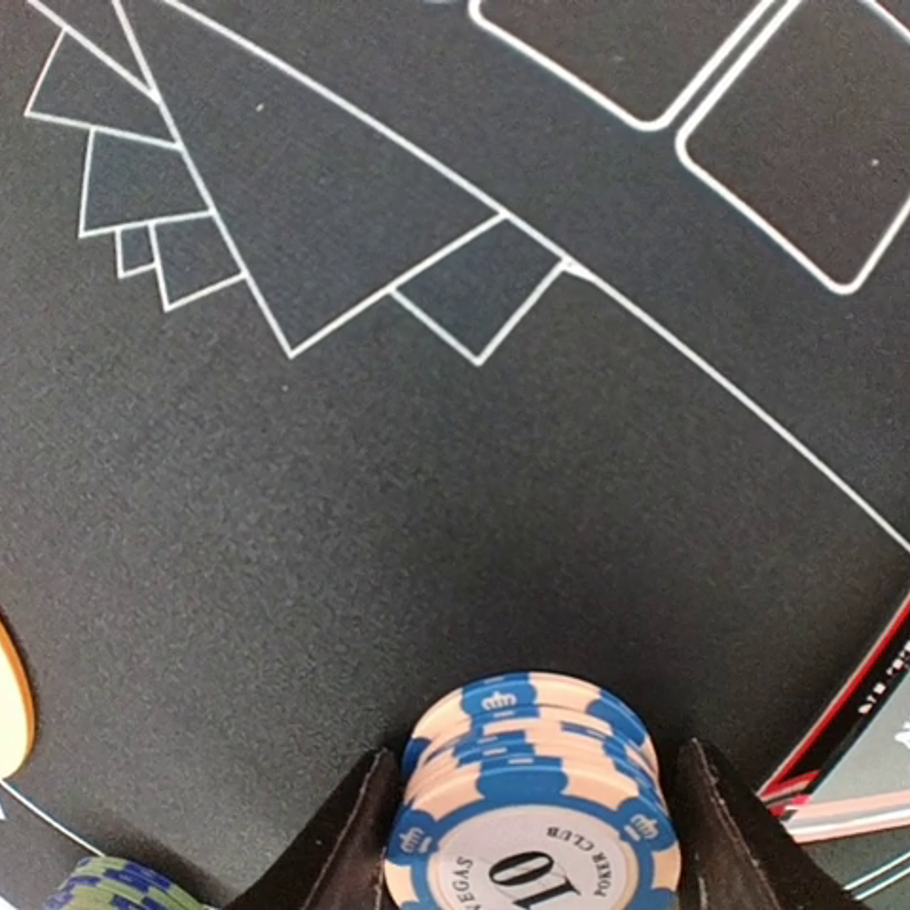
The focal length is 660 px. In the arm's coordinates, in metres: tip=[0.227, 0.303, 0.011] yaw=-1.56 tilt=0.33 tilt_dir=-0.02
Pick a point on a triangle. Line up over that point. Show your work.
Triangle: at (82, 93)
Where the gripper would land: (539, 781)
Offset right in the image ≈ -0.073 m
Offset up in the image ≈ 0.111 m
Image right, in the arm's axes = (cos(yaw), sin(yaw)) = (cos(-1.56), sin(-1.56)) = (0.011, -1.000)
Image up, in the arm's axes = (-sin(yaw), cos(yaw)) = (1.000, 0.011)
Move = offset right * image right + offset up * image up = -0.073 * (0.011, -1.000) + 0.111 * (1.000, 0.011) = (0.110, 0.074) m
New position = tip + move = (0.227, 0.303) + (0.110, 0.074) = (0.337, 0.377) m
Distance to move = sqrt(0.110^2 + 0.074^2) = 0.133 m
Lined up to begin with (within 0.02 m)? 0.133 >= 0.02, so no
